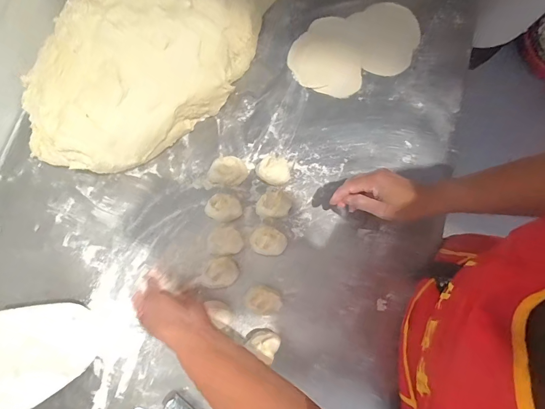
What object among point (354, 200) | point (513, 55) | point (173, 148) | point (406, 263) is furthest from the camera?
point (513, 55)

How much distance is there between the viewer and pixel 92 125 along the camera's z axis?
47.9 centimetres

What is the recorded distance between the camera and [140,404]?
47.9 cm

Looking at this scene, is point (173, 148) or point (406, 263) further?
point (173, 148)

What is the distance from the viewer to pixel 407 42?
0.59 m

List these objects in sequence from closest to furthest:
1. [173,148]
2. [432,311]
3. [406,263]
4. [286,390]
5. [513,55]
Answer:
[286,390] < [432,311] < [406,263] < [173,148] < [513,55]

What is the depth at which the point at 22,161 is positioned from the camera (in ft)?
1.82

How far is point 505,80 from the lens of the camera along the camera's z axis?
128.7 centimetres

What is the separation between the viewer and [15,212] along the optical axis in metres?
0.54

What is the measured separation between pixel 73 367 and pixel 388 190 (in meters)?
0.52

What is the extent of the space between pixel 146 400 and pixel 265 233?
12.33 inches

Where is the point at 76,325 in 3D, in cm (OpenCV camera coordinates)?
(-30.3, 18.7, 48.2)

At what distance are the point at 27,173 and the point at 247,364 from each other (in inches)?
20.18

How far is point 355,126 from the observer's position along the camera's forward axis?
0.57 meters

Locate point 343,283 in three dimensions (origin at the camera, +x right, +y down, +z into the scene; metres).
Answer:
(0.117, 0.130, 0.513)

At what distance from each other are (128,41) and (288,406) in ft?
1.73

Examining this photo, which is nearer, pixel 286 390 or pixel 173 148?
pixel 286 390

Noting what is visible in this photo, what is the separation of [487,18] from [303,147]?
0.83 meters

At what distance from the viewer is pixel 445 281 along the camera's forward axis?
38.7 cm

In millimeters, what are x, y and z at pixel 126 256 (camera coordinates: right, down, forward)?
(-243, 86, 521)

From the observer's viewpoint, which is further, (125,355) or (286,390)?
(125,355)

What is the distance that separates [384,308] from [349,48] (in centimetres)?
47.4

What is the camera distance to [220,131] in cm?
57.4
